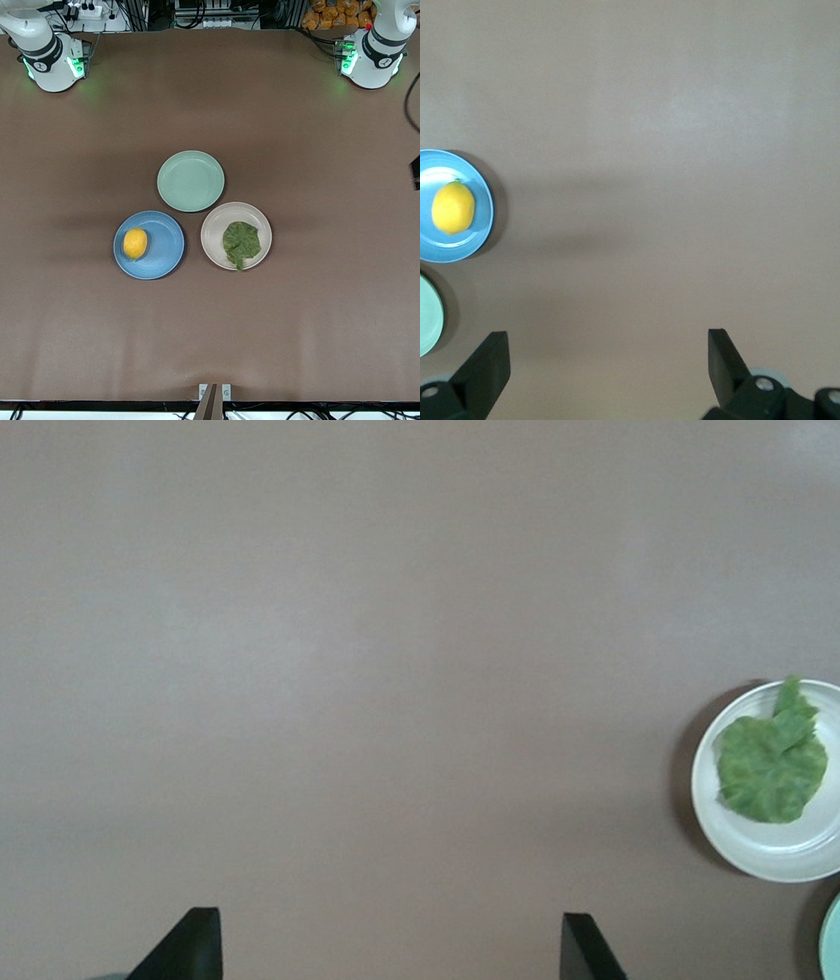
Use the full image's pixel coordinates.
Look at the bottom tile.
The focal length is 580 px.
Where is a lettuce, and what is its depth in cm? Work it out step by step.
Location: (767, 765)
Opposite edges: (725, 801), (815, 730)
Span in the image = √((815 - 725)² + (801 - 730)²) = 115 px
True span ≈ 10.9 cm
Depth = focal length × true span / span in the image = 580 × 10.9 / 115 = 55.0 cm
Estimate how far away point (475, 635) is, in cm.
58.0
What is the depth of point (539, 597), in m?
0.576
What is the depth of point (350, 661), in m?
0.584
